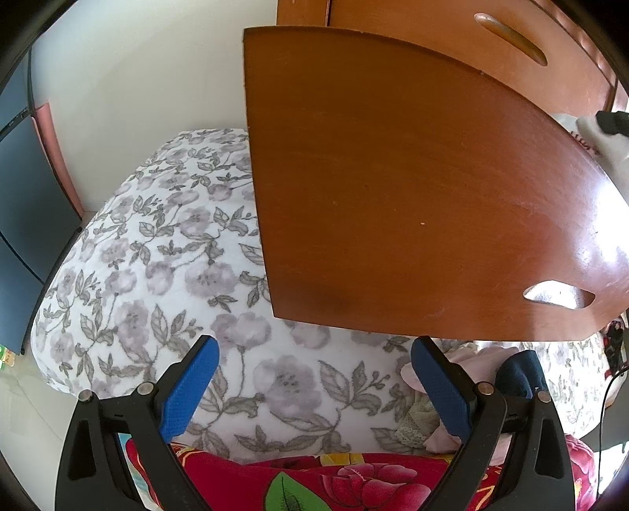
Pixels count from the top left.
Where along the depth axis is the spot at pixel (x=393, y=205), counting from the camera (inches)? about 2.8 in
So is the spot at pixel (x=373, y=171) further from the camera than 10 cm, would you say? nope
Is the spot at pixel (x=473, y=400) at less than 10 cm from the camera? yep
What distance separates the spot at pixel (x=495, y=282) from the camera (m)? about 0.092 m
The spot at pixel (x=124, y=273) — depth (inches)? about 11.6 in
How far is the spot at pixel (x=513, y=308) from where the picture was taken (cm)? about 10.8 cm
